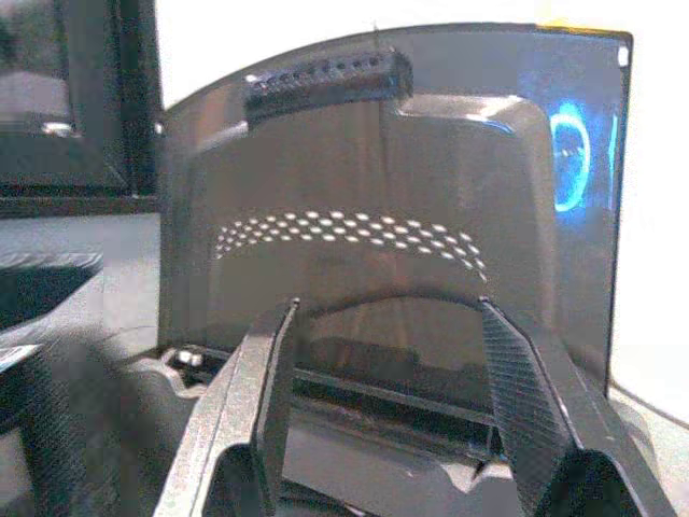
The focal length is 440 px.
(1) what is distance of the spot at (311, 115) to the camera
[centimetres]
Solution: About 34.7 centimetres.
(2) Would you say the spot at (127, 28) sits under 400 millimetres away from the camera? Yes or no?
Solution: No.
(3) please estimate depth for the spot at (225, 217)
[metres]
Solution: About 0.418 metres.
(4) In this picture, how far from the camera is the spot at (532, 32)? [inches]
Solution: About 10.6 inches.
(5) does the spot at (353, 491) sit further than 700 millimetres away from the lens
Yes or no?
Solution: No.
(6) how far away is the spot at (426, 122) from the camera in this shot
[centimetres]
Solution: About 30.3 centimetres.
